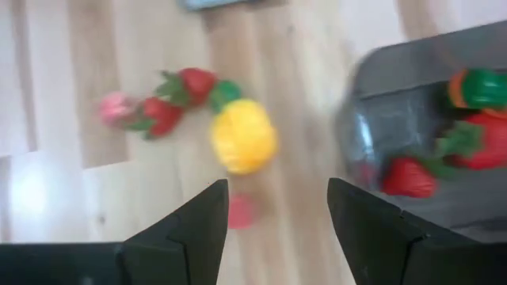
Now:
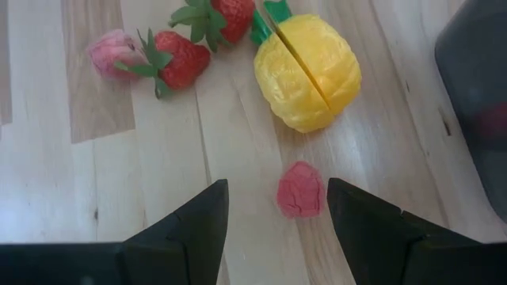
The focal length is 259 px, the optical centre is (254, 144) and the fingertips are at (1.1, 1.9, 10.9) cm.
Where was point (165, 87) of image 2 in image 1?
[150, 133]
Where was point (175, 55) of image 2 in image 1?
[158, 116]
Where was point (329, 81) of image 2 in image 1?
[254, 150]
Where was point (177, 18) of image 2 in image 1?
[160, 92]
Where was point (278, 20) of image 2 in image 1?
[228, 100]
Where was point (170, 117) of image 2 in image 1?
[154, 154]
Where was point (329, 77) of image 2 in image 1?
[254, 147]
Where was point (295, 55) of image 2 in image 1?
[235, 131]
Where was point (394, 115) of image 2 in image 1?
[305, 161]
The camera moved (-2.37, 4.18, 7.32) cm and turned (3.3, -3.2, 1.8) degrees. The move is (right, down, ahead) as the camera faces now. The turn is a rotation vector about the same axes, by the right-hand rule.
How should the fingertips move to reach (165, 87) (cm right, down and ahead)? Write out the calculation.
In image 1: (150, 133)
Lens distortion: small
Corrected for the turn = (150, 133) rotated by (-3.3, 3.2, -1.8) degrees = (166, 151)
Parallax in y = 151 − 87 = 64 px
Pixels from centre = 151 − 144 = 7 px
Depth = (focal length × move down − pixels from centre × move ahead) / parallax = (259 × 4.18 − 7 × 7.32) / 64 = (1082.62 − 51.24) / 64 = 1031.38 / 64 = 16.1 cm
Right of the camera = (x − centre x) × depth / focal length = (165 − 254) × 16.1 / 259 = -5.5 cm
Down from the camera = (y − centre y) × depth / focal length = (87 − 144) × 16.1 / 259 = -3.5 cm
From the fingertips = (right, down, depth) − fingertips = (-5.5, -3.5, 16.1) − (1.1, 1.9, 10.9) = (-6.6, -5.4, 5.2) cm
Between the fingers? no
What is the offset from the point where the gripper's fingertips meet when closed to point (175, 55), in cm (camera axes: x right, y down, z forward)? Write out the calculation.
In image 1: (158, 116)
Lens distortion: small
Corrected for the turn = (158, 116) rotated by (-3.3, 3.2, -1.8) degrees = (174, 134)
Parallax in y = 134 − 55 = 79 px
Pixels from centre = 134 − 144 = -10 px
Depth = (focal length × move down − pixels from centre × move ahead) / parallax = (259 × 4.18 − (-10) × 7.32) / 79 = (1082.62 − (-73.2)) / 79 = 1155.82 / 79 = 14.6 cm
Right of the camera = (x − centre x) × depth / focal length = (175 − 254) × 14.6 / 259 = -4.5 cm
Down from the camera = (y − centre y) × depth / focal length = (55 − 144) × 14.6 / 259 = -5.0 cm
From the fingertips = (right, down, depth) − fingertips = (-4.5, -5.0, 14.6) − (1.1, 1.9, 10.9) = (-5.6, -6.9, 3.7) cm
Between the fingers? no
